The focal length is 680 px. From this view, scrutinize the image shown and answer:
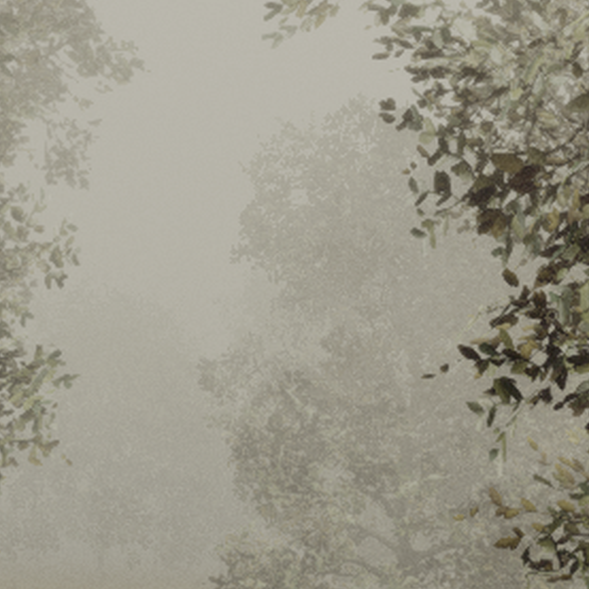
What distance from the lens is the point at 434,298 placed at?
64.4 feet

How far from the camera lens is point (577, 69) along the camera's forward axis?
327cm

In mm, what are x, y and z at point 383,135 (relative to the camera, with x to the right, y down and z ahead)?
(2185, -3984, 18177)

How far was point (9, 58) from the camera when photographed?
658 cm

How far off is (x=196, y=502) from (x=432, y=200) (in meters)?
25.4

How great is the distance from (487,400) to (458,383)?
1573cm

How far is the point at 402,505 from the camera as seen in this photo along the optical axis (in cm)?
1794

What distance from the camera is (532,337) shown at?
3660 mm

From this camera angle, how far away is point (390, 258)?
16680 mm

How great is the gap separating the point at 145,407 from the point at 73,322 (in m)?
6.56

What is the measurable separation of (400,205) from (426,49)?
50.0 ft

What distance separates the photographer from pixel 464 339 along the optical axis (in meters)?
17.6

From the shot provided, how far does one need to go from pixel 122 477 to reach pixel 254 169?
2603 cm
